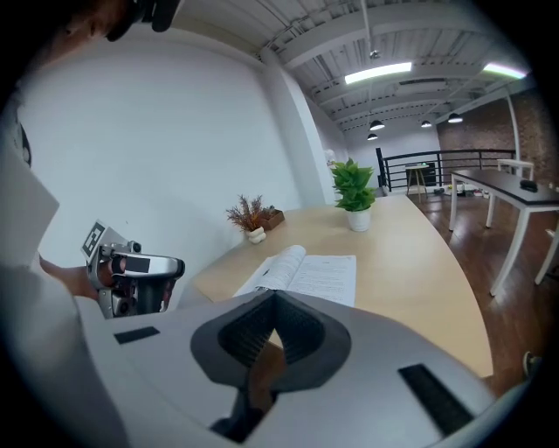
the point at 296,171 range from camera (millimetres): 1514
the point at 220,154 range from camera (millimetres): 784
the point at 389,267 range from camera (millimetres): 281
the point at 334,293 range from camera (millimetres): 283
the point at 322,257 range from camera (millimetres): 424
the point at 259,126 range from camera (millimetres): 1089
